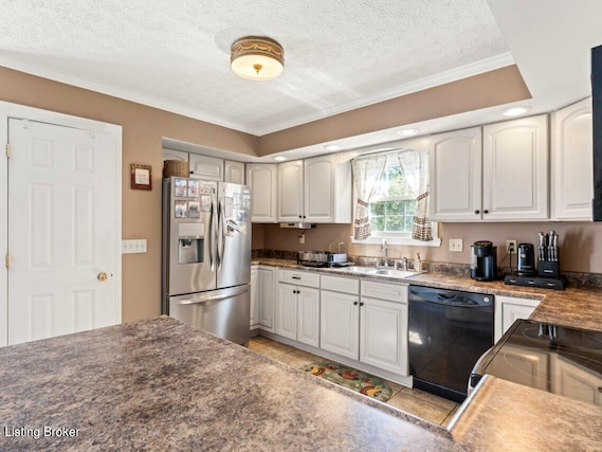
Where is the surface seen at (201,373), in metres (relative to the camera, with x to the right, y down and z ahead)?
(-0.25, 0.36, 0.83)

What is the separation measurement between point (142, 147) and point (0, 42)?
109 cm

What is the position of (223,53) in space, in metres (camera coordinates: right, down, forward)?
(-0.51, -1.13, 2.19)

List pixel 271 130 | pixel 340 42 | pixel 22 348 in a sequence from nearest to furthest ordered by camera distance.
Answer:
pixel 22 348 < pixel 340 42 < pixel 271 130

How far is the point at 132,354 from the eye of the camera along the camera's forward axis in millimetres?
949

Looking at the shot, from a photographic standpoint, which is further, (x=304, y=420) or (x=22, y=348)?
(x=22, y=348)

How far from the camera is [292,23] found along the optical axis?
188 centimetres

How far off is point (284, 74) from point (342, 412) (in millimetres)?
2410

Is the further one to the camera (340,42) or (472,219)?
(472,219)

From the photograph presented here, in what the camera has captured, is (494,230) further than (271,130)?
No

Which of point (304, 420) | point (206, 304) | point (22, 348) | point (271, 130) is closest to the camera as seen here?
point (304, 420)

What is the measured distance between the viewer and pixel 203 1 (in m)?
1.68

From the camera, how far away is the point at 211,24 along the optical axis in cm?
188

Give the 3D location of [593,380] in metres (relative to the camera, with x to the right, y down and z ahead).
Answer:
(0.81, 0.43, 0.92)

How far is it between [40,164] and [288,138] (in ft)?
7.24

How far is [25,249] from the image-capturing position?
234 centimetres

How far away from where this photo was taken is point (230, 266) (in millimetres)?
3432

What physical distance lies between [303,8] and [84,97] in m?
1.93

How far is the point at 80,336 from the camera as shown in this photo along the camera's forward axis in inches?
43.7

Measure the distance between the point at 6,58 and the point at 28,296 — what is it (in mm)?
1639

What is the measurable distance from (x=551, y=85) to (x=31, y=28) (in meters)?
3.02

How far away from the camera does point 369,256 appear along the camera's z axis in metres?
3.62

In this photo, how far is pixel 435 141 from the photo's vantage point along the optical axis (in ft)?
9.36
